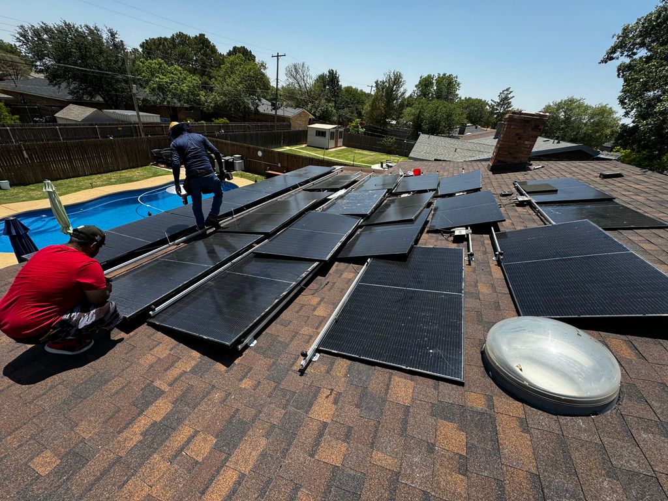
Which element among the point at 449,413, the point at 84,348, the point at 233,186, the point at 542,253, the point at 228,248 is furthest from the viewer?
the point at 233,186

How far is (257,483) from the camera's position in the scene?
2320mm

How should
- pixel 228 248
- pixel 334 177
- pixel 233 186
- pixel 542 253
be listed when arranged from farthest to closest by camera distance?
pixel 233 186, pixel 334 177, pixel 228 248, pixel 542 253

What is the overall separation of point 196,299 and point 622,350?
229 inches

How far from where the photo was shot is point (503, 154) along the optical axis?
12906mm

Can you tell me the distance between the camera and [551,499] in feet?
6.64

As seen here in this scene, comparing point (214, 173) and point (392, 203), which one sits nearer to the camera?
point (214, 173)

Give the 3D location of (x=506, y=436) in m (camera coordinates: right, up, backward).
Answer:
(1.61, -1.74, -2.49)

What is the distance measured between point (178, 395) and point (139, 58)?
79831 millimetres

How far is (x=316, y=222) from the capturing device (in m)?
7.21

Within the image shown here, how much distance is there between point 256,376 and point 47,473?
1910mm

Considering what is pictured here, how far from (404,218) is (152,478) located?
6537mm

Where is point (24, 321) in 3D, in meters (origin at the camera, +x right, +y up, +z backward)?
(-3.65, -0.83, -3.14)

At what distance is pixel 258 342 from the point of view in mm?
3916

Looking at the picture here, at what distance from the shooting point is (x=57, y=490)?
2264mm

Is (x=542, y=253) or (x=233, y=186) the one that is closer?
(x=542, y=253)

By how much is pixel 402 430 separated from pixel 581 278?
11.8 ft

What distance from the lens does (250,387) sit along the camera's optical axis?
323cm

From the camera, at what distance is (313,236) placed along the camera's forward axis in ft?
21.0

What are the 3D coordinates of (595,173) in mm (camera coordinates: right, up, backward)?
(10623, 3143, -10836)

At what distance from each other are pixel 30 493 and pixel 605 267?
23.4 feet

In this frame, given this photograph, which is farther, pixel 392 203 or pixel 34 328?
pixel 392 203

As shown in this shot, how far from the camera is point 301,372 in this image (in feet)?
11.1
